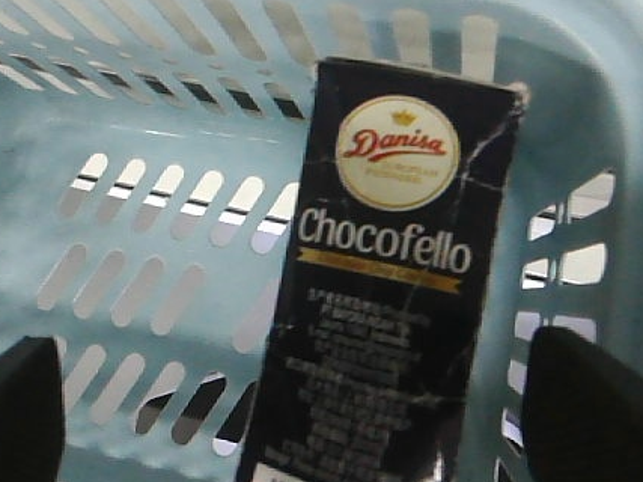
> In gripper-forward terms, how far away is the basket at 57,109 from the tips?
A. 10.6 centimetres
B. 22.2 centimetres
B. 22.2 centimetres
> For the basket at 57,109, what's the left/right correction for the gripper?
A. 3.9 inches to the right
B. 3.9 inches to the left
B. 3.9 inches to the left
